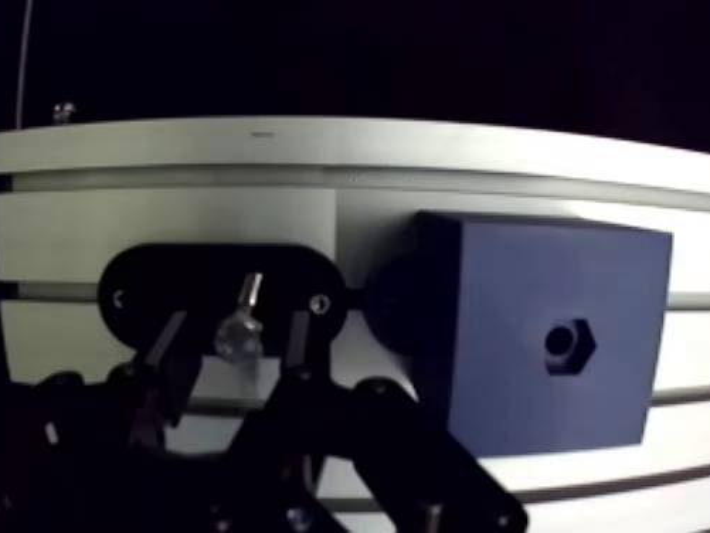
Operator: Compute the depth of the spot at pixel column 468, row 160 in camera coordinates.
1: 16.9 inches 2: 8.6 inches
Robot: 2
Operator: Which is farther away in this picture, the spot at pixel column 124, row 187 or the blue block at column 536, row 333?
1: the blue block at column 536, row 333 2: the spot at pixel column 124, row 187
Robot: 2
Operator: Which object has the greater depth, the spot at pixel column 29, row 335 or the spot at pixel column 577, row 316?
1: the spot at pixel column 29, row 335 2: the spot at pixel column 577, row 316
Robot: 1
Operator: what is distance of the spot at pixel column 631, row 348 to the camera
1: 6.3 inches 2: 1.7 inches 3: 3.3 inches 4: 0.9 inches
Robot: 1
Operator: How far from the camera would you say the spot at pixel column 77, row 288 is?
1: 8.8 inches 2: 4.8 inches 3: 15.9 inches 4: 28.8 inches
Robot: 1
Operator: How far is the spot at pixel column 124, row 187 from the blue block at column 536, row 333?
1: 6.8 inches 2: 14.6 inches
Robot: 1
